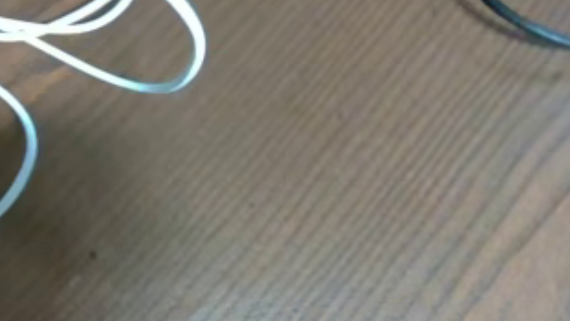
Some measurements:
Question: From the viewpoint of this shot, is the surface at 116,110 under 9 centimetres away? Reply YES or NO.
Answer: NO.

Question: I want the one farther from the camera, the surface at 530,50 or the surface at 37,118.
Answer: The surface at 530,50.

Question: Work out how far the surface at 328,103 is from the camera's viewpoint.
Answer: 23.7 centimetres.

Question: Estimate the camera's range to the surface at 376,303.
Answer: 22.4 centimetres.

Question: Give me the depth of the surface at 156,41.
Answer: 21.6 centimetres.

Question: The surface at 306,4: less than 30 centimetres from camera? Reply YES or NO.
Answer: YES.

Question: Measure how far the surface at 530,50 and the surface at 306,4 are from each other.
Answer: 10.4 centimetres.

Question: Estimate the true distance between the surface at 376,303 and the surface at 37,118.
Answer: 13.7 centimetres.

